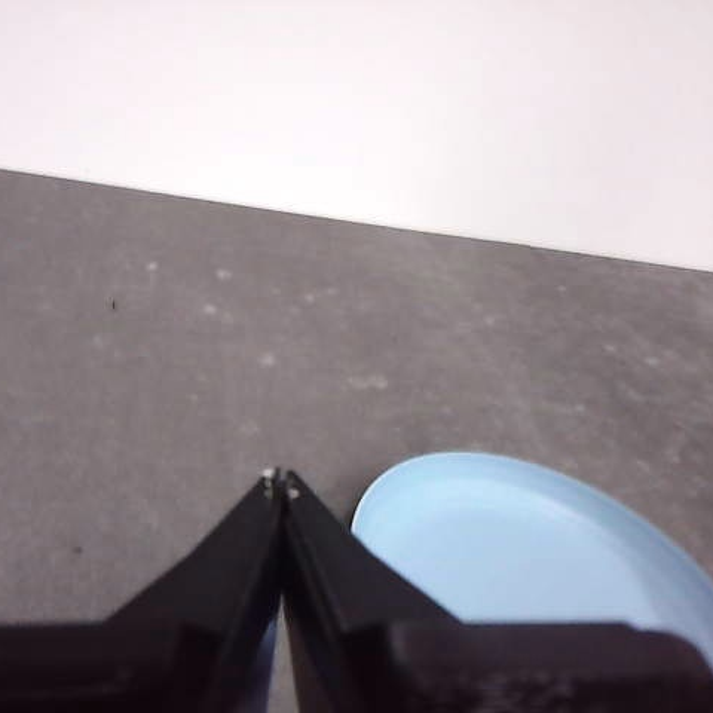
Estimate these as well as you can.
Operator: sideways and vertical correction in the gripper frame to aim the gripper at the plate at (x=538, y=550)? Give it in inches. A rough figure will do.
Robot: 6 inches right; 6 inches down
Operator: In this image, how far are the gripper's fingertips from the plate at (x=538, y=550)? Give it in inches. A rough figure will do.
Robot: ~12 inches
